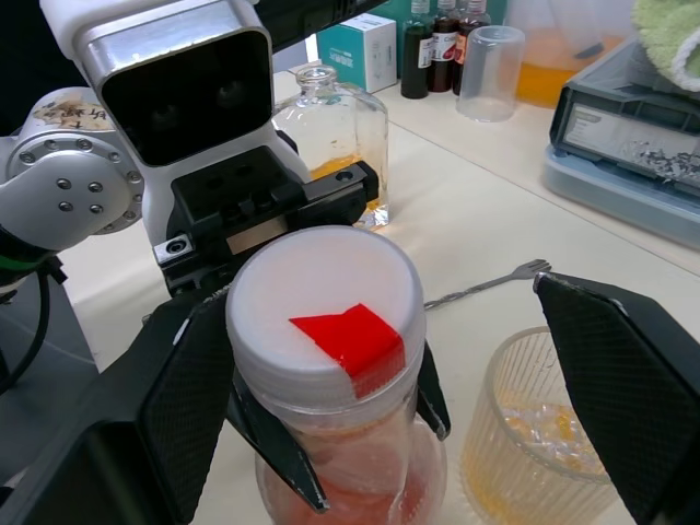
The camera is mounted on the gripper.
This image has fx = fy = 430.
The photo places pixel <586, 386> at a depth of 81 mm.
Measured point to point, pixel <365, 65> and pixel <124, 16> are 514 mm apart.
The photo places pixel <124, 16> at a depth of 91 mm.
